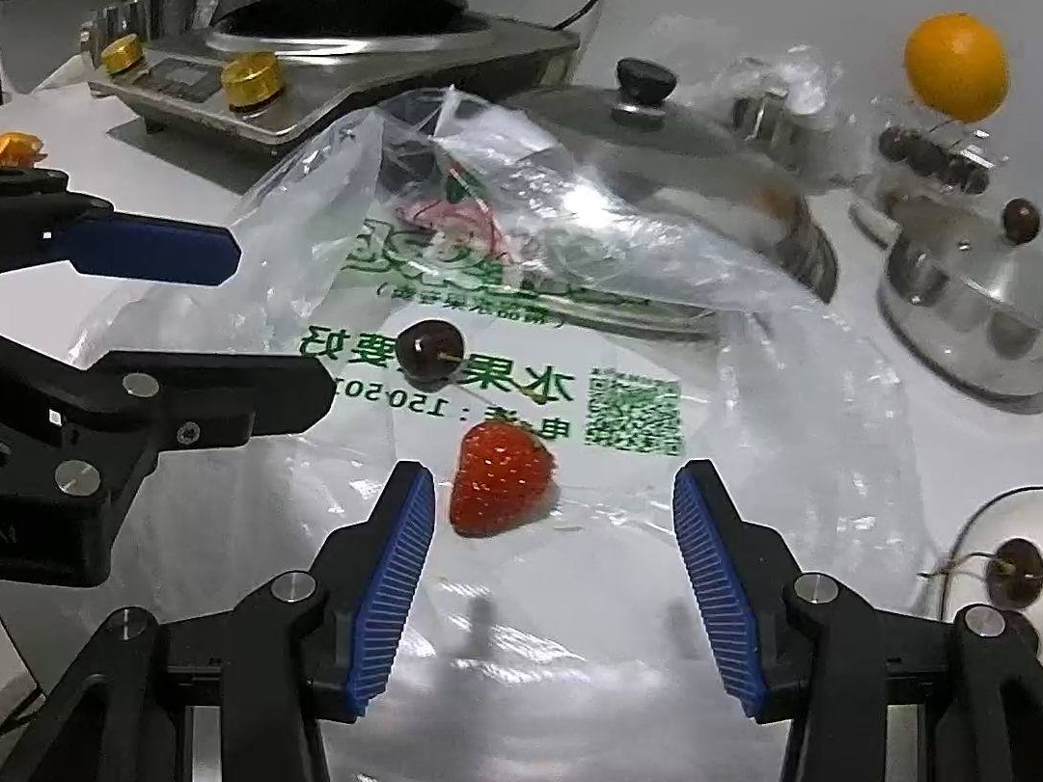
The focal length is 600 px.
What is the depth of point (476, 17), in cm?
57.8
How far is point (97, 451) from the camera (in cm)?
6.9
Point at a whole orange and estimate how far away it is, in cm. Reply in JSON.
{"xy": [957, 66], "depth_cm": 35.0}
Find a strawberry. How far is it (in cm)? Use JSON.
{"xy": [501, 481], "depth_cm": 18.4}
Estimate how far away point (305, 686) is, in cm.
6.2
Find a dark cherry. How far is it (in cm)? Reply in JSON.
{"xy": [431, 356], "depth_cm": 23.7}
